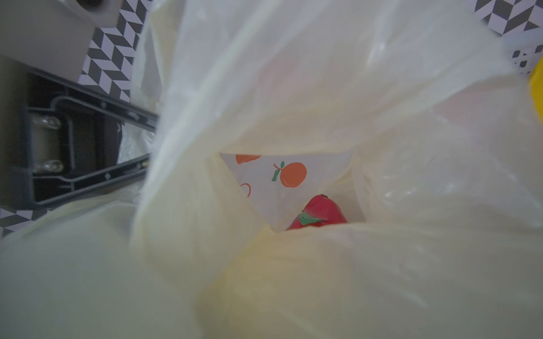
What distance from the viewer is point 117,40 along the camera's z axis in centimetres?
41.8

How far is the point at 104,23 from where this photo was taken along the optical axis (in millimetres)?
123

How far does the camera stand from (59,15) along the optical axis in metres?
0.101

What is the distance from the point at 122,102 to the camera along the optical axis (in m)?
0.100

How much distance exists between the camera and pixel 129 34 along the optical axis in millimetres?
430

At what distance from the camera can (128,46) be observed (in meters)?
0.434

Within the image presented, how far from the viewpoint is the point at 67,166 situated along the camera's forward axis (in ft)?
0.305
